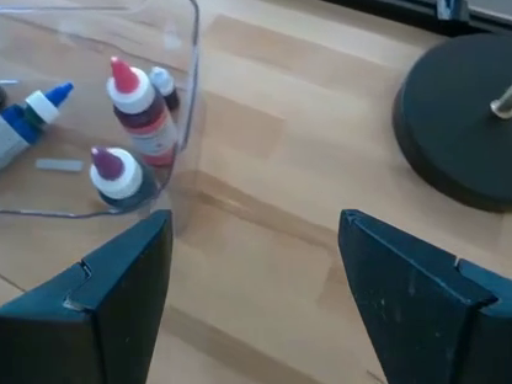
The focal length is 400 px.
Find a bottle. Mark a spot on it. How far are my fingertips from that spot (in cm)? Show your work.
Where the fingertips would meet: at (265, 232), depth: about 10.9 cm
Bottle: at (11, 133), depth: about 33.6 cm
Forward = object depth - fingertip depth = 33.6 - 10.9 = 22.7 cm
Right of the fingertips: about -19.1 cm
Down from the fingertips: about -4.4 cm
Straight-line distance = sqrt(forward^2 + right^2 + down^2) = sqrt(22.7^2 + (-19.1)^2 + (-4.4)^2) = 30.0 cm
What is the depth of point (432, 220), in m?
0.304
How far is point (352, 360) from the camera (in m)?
0.271
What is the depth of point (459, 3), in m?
0.345
